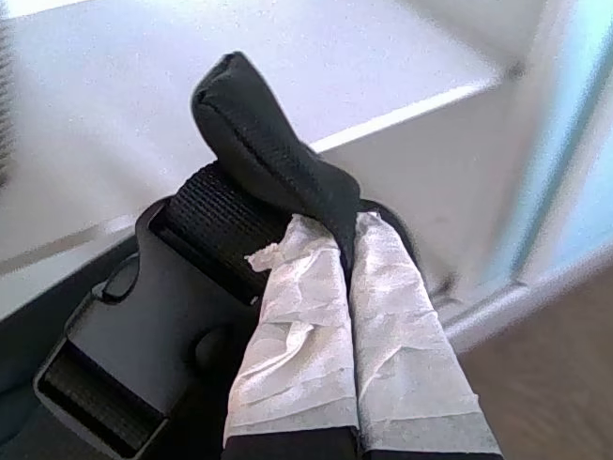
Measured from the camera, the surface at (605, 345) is one hundred twenty-one centimetres away.
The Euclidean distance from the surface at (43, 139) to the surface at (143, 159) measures eleven centimetres.
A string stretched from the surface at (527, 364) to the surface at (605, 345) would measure seventeen centimetres.
